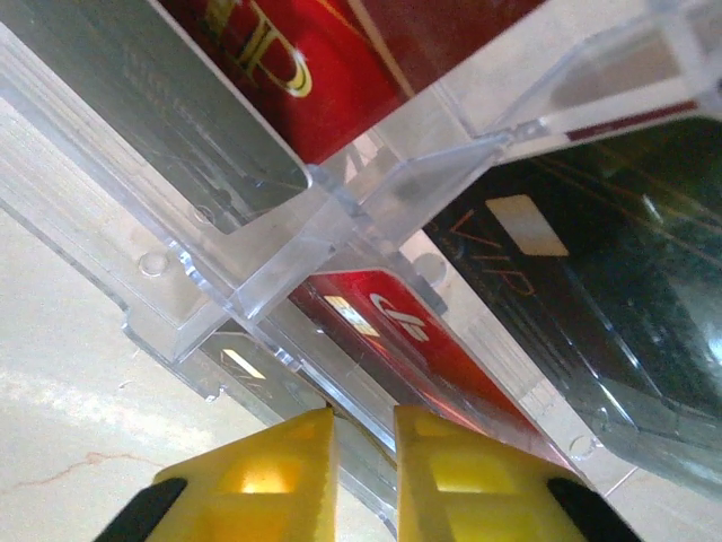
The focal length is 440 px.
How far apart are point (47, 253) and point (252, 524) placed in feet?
0.30

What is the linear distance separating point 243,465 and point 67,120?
0.09m

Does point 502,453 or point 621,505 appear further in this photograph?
point 621,505

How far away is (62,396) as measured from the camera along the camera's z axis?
0.12 m

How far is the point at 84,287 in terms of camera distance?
11.7 centimetres

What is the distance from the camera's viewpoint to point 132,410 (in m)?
0.13

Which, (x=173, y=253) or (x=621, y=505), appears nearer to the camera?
(x=173, y=253)

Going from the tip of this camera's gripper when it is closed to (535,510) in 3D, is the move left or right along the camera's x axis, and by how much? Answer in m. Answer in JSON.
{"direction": "right", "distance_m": 0.022}

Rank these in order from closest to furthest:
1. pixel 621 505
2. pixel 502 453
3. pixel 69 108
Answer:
pixel 502 453 < pixel 69 108 < pixel 621 505

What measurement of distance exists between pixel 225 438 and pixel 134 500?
80 millimetres

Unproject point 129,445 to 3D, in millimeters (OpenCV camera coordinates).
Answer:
(-68, 51, 130)

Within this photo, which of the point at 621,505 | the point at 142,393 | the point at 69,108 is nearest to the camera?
the point at 69,108

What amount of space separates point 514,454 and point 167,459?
107 millimetres

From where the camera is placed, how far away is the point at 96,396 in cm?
12.4

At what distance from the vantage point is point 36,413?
0.12 m

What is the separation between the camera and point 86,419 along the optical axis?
0.12m

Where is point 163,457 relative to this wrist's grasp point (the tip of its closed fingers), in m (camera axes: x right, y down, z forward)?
(-0.060, 0.023, 0.039)

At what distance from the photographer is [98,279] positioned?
0.12m

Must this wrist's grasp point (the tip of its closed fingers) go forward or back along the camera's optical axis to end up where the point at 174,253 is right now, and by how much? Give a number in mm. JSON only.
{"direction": "forward", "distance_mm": 22}

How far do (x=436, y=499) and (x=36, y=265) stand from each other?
4.43 inches

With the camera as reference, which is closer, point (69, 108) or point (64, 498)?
point (69, 108)

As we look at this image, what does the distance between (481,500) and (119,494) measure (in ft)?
0.40

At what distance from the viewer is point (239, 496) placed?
0.195ft

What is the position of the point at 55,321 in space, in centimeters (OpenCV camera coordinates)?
(-8.1, 1.3, 11.7)

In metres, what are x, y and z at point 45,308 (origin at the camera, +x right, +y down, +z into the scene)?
(-0.083, 0.010, 0.116)

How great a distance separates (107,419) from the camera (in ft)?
0.41

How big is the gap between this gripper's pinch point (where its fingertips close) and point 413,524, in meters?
0.04
